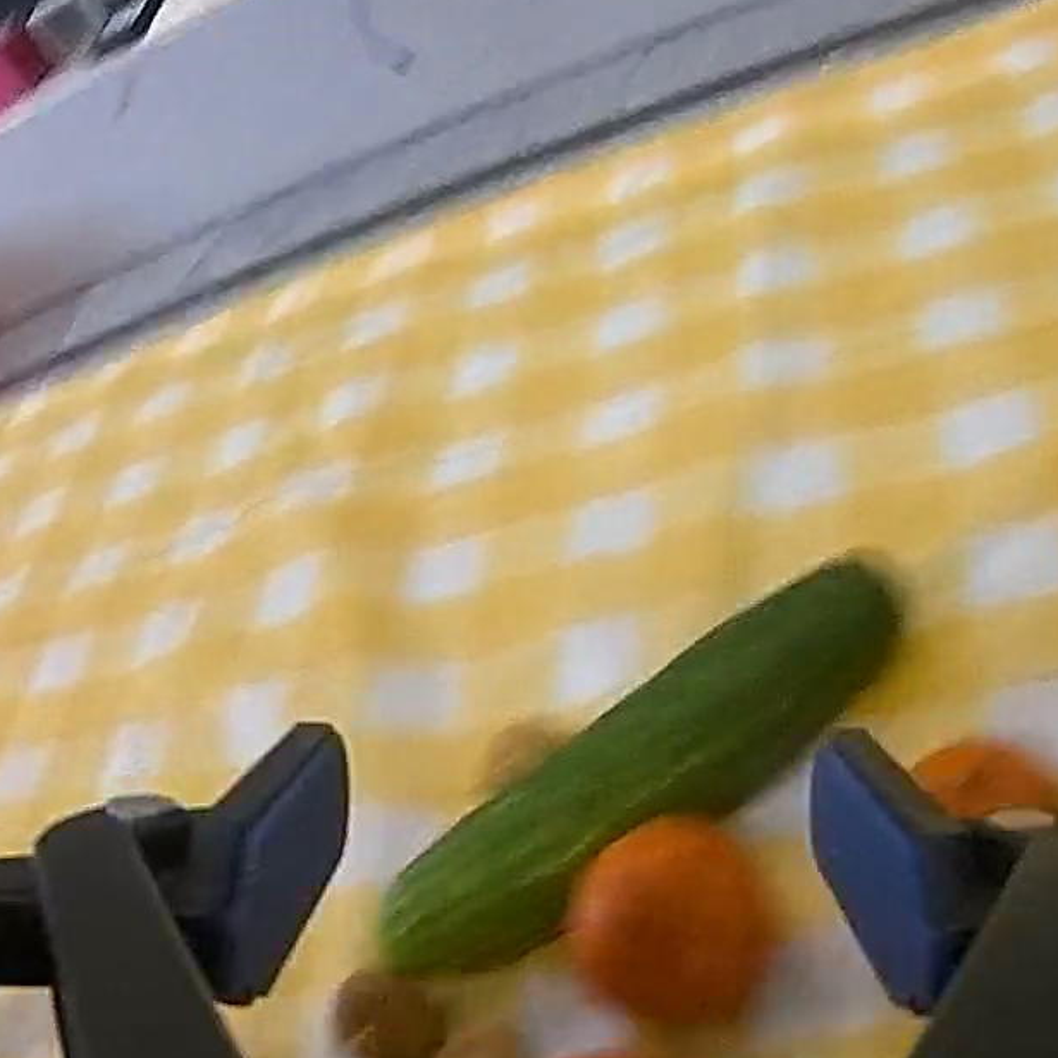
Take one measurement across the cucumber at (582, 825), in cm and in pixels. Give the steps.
Physical span ≈ 16.0 cm
Edges: (392, 969), (896, 589)
Apparent span = √((896 − 392)² + (969 − 589)²) = 631 px
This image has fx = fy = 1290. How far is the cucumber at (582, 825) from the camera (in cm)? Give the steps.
Distance = focal length × physical span / apparent span = 1290 × 16.0 / 631 = 32.7 cm
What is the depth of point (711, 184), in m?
0.55
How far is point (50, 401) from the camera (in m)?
0.69
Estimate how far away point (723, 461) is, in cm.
41.6
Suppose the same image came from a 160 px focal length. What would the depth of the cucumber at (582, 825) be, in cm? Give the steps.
Distance = focal length × physical span / apparent span = 160 × 16.0 / 631 = 4.1 cm
